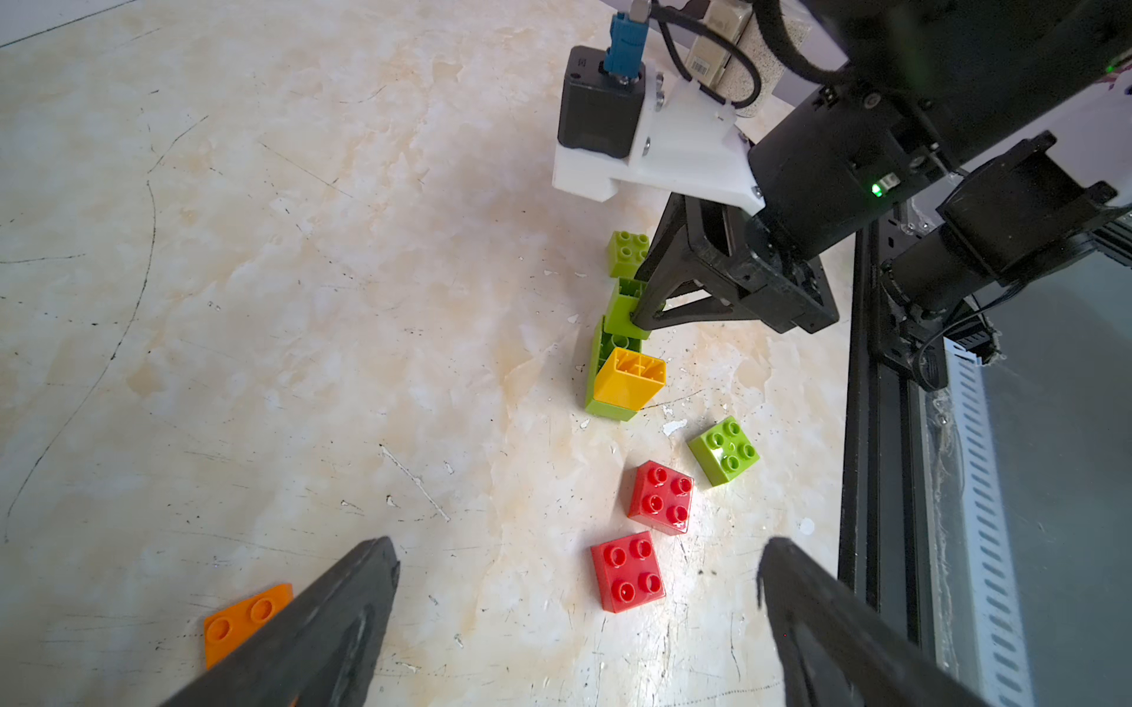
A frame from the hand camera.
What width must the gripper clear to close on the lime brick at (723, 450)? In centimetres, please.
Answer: 3.7
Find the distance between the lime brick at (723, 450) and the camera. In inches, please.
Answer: 10.4
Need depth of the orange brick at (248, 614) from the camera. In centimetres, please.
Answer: 18.0
